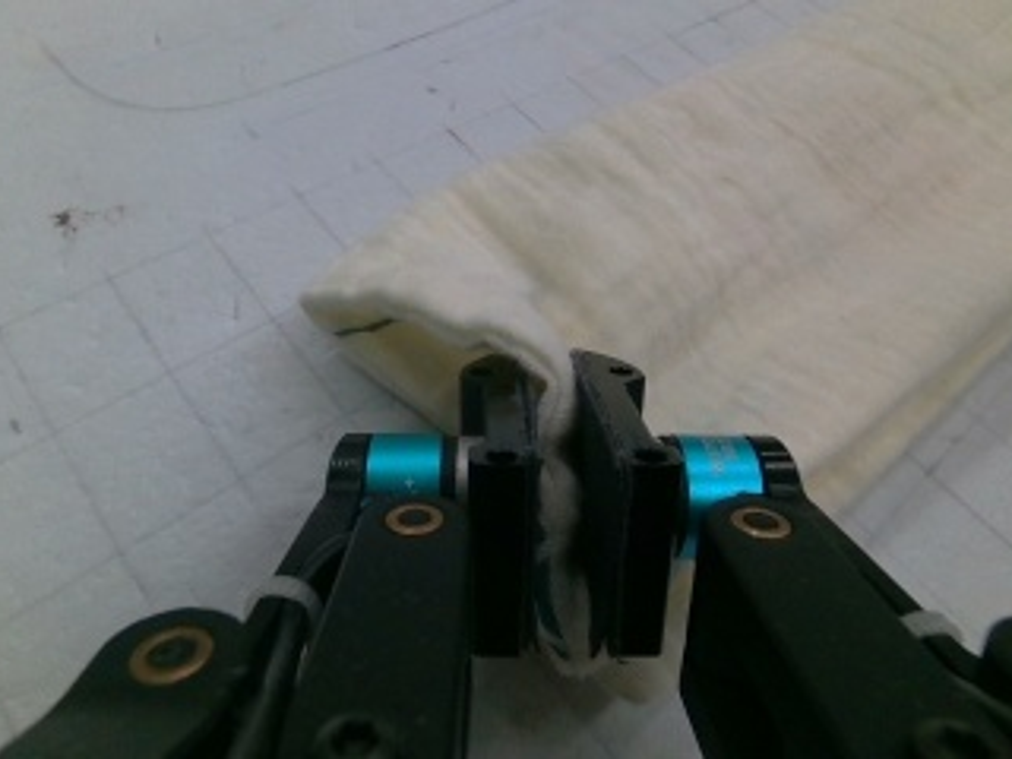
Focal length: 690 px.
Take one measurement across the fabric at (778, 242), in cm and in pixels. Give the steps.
Physical size ≈ 8.3 cm
Opposite edges: (684, 86), (901, 446)
Size in the image = √((901 − 684)² + (446 − 86)²) = 420 px
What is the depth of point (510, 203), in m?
0.109
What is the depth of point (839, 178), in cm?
13.4
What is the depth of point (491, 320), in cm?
8.8
